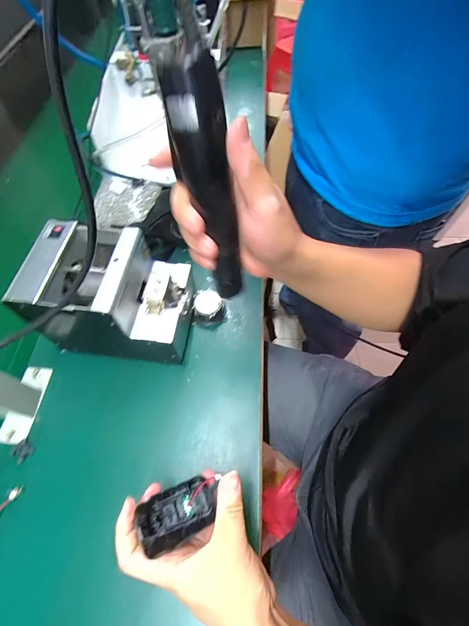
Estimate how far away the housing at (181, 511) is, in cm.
28.4
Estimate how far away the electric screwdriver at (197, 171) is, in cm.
24.6
